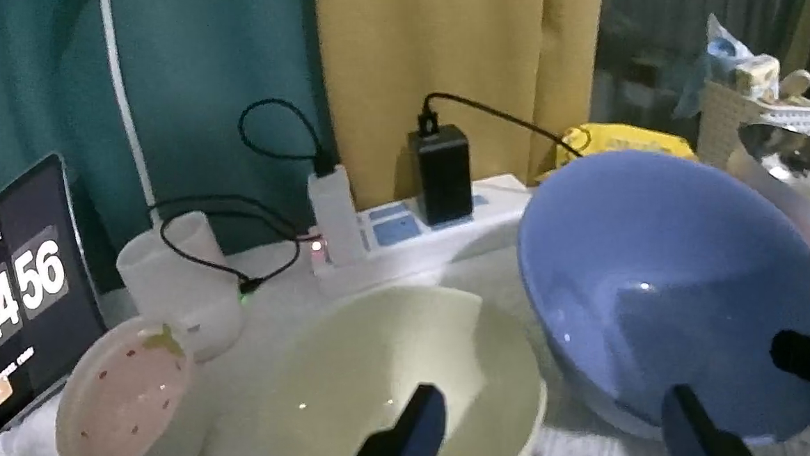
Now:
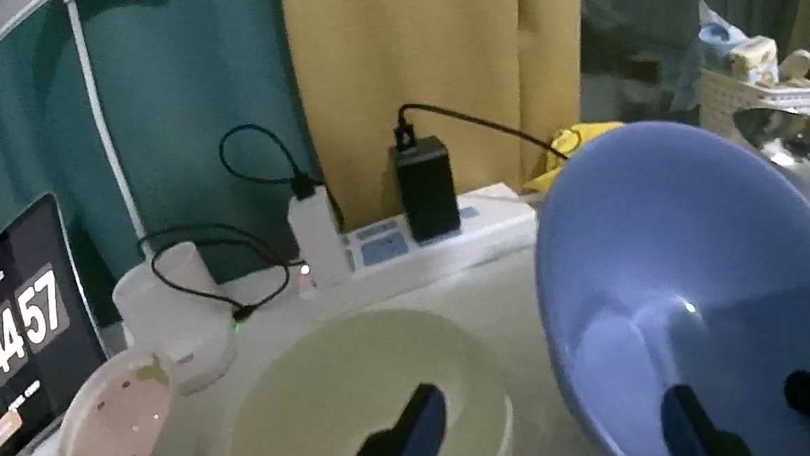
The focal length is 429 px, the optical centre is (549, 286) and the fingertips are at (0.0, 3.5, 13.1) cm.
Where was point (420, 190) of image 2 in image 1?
[436, 176]
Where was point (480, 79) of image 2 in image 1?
[502, 75]
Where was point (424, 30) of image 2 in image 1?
[455, 24]
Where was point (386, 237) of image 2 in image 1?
[399, 219]
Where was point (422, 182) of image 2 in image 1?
[438, 169]
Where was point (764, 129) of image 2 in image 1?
[764, 144]
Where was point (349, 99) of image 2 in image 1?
[373, 83]
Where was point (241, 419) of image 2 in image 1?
[251, 393]
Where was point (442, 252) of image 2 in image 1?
[453, 237]
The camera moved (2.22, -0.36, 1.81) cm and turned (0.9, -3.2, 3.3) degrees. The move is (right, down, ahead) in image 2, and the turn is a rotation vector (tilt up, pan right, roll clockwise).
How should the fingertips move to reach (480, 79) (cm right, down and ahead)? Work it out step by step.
Match in image 1: (502, 75)
Lens distortion: large, but it has little effect on this depth
Without the rotation = (502, 75) rotated by (-0.9, 3.2, -3.3) degrees = (515, 87)
Shift in x = 515 - 480 = 35 px
Pixels from centre = 515 - 549 = -34 px
Depth = (focal length · move right - pixels from centre · move ahead) / shift = (429 · 2.22 - (-34) · 1.81) / 35 = (952.38 - (-61.54)) / 35 = 1013.92 / 35 = 29.0 cm
Right of the camera ≈ -5.1 cm
Down from the camera ≈ -15.5 cm
From the fingertips = (right, down, depth) - fingertips = (-5.1, -15.5, 29.0) - (0.0, 3.5, 13.1) = (-5.1, -19.0, 15.9) cm
Between the fingers? no
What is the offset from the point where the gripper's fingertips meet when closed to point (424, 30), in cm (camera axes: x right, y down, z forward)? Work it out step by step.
Match in image 1: (455, 24)
Lens distortion: large, but it has little effect on this depth
Without the rotation = (455, 24) rotated by (-0.9, 3.2, -3.3) degrees = (466, 41)
Shift in x = 466 - 424 = 42 px
Pixels from centre = 466 - 549 = -83 px
Depth = (focal length · move right - pixels from centre · move ahead) / shift = (429 · 2.22 - (-83) · 1.81) / 42 = (952.38 - (-150.23)) / 42 = 1102.61 / 42 = 26.3 cm
Right of the camera ≈ -9.1 cm
Down from the camera ≈ -18.7 cm
From the fingertips = (right, down, depth) - fingertips = (-9.1, -18.7, 26.3) - (0.0, 3.5, 13.1) = (-9.1, -22.2, 13.2) cm
Between the fingers? no
